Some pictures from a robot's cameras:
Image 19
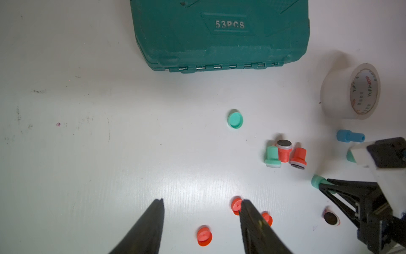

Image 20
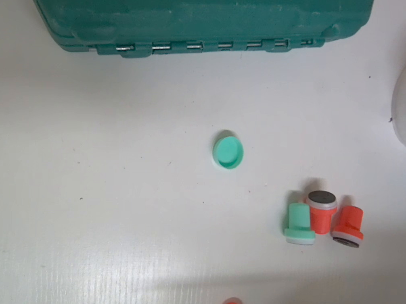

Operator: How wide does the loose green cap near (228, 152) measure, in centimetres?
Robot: about 2.9 cm
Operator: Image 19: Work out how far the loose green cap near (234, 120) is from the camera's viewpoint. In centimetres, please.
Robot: about 24.3 cm
